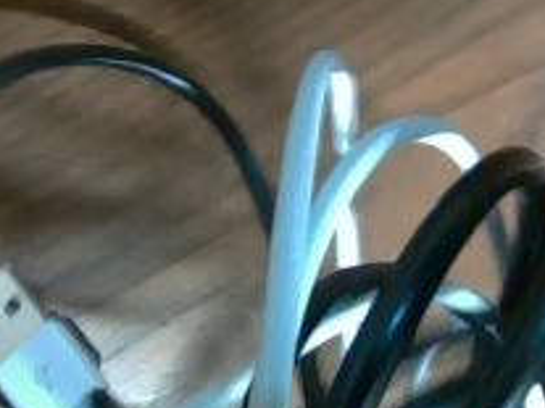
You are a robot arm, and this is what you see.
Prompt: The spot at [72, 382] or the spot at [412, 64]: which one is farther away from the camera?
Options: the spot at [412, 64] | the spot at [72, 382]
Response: the spot at [412, 64]

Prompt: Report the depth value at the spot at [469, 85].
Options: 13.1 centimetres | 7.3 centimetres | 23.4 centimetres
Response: 23.4 centimetres

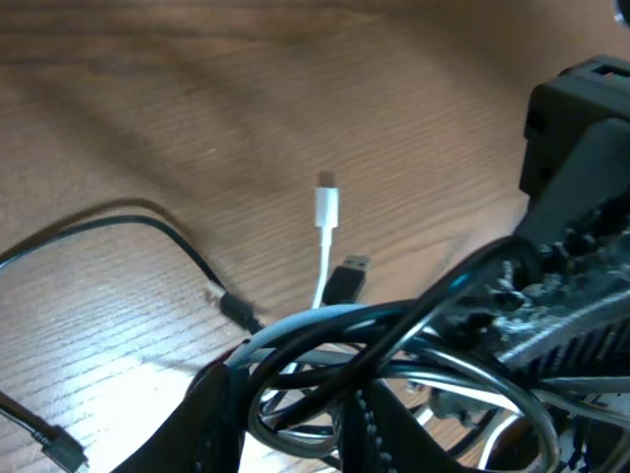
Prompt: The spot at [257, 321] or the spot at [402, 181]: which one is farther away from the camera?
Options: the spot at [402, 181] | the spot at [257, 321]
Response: the spot at [402, 181]

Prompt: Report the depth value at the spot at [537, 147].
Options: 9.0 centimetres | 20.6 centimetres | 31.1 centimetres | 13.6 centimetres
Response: 13.6 centimetres

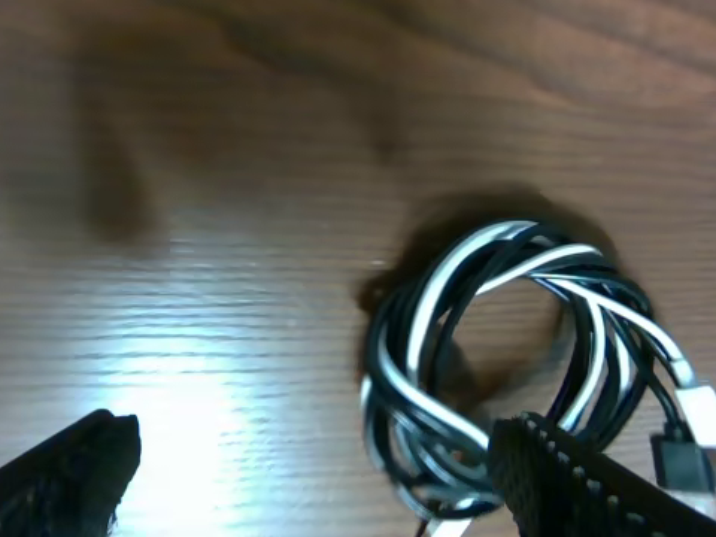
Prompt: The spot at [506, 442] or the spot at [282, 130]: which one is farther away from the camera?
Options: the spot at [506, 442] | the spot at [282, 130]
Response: the spot at [282, 130]

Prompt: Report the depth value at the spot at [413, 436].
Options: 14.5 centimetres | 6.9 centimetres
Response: 14.5 centimetres

